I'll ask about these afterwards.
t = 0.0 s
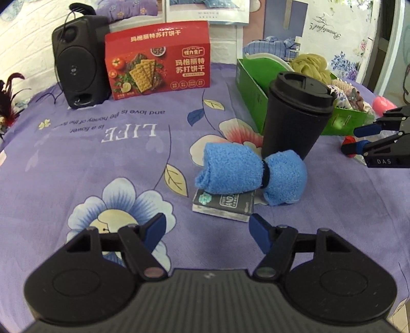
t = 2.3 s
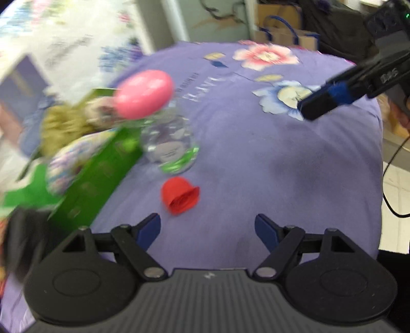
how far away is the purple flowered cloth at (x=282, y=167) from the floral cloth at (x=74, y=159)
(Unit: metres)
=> 0.249
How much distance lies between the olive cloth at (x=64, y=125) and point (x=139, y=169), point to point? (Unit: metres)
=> 0.146
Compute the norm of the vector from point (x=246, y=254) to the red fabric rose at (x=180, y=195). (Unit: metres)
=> 0.093
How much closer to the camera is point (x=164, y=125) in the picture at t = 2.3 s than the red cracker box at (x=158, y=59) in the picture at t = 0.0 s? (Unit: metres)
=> 0.147
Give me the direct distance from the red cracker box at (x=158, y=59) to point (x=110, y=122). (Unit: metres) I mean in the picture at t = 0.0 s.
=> 0.166
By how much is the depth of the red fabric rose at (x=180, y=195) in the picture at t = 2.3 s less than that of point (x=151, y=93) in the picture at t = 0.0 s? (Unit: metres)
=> 0.191
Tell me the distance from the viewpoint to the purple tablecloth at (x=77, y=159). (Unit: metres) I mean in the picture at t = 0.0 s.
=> 0.252
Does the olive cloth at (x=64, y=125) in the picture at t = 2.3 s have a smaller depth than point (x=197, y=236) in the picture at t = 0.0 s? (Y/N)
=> N
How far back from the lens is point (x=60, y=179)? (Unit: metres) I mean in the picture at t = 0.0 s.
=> 0.223
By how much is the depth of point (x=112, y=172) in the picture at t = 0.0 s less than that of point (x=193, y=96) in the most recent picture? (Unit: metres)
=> 0.117
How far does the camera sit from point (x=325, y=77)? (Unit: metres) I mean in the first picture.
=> 0.310
